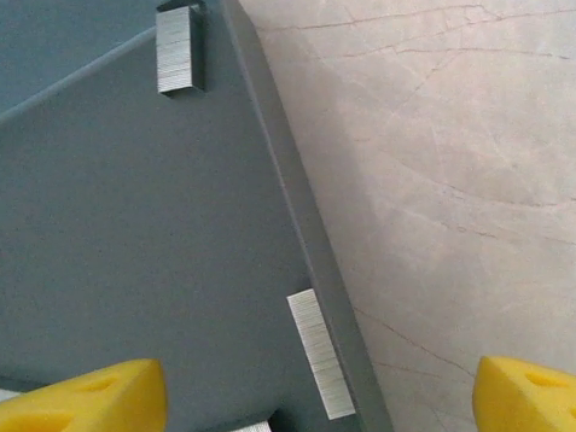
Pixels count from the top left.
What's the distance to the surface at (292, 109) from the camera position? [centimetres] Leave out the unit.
14
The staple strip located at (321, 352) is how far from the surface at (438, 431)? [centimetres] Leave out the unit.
4
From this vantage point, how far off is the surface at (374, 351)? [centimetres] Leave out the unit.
14
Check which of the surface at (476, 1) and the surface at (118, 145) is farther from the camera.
surface at (118, 145)
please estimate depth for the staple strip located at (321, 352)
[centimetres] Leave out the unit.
14
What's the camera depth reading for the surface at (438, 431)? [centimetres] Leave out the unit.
13
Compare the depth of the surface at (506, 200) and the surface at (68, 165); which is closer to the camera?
surface at (506, 200)
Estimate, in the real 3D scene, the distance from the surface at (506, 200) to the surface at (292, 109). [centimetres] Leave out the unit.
7
